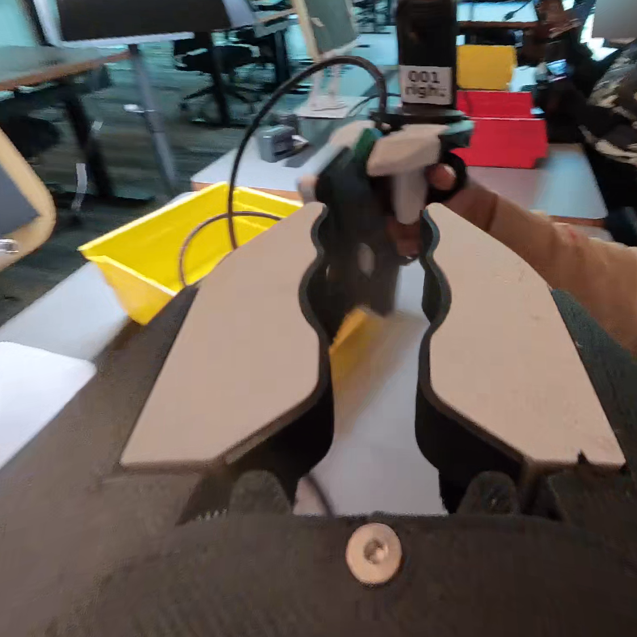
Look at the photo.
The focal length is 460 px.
Depth comparison of the yellow bin at (163, 250) and the grey table at (363, 451): the farther is the yellow bin.
Straight-line distance, point (141, 127) to the yellow bin at (163, 250): 339.8 centimeters.
From the viewpoint, point (141, 127) is farther than point (4, 435) by approximately 300.8 centimeters.
Along the camera's viewing axis, point (78, 462) is 7.1 centimeters out.
Relative to point (590, 421), point (306, 136) is further back by 98.9 centimeters.
Straight-line distance, the grey table at (363, 451) to point (78, 462): 38.3 centimeters.
